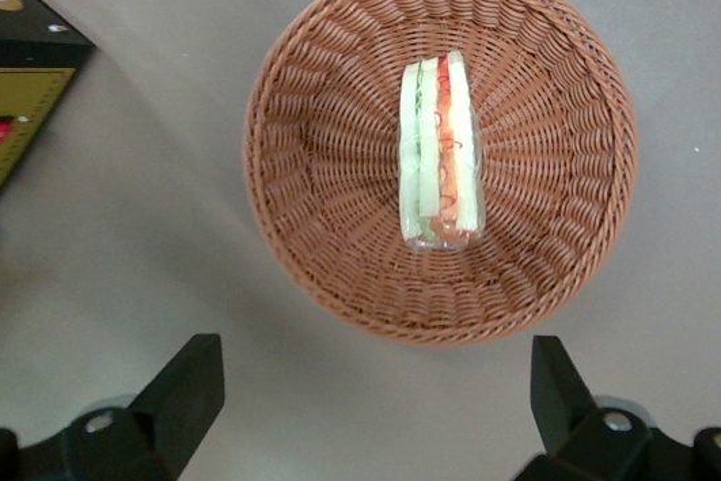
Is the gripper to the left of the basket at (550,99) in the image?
yes

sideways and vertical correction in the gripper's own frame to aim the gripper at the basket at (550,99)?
11.6 centimeters to the right, 6.8 centimeters up

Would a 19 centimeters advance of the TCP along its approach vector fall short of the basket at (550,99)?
yes

